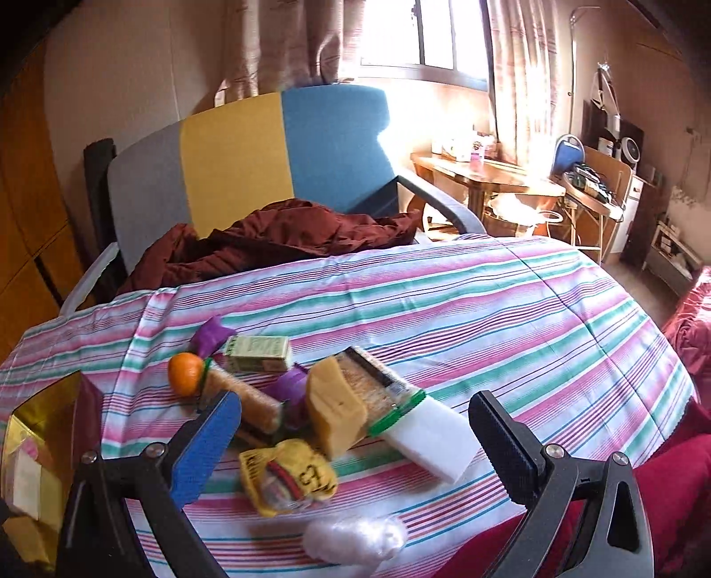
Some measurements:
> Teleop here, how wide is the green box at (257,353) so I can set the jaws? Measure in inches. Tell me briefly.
The width of the green box at (257,353) is 1.6 in.
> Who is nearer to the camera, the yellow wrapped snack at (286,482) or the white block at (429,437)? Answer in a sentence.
Of the yellow wrapped snack at (286,482) and the white block at (429,437), nearest the camera position is the yellow wrapped snack.
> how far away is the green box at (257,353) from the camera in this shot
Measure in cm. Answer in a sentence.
In this image, the depth of the green box at (257,353) is roughly 27.3 cm.
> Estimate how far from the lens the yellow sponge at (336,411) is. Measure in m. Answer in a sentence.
The camera sees the yellow sponge at (336,411) at a depth of 0.188 m.
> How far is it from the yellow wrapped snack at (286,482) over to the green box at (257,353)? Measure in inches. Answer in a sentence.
The segment joining the yellow wrapped snack at (286,482) and the green box at (257,353) has a length of 5.8 in.
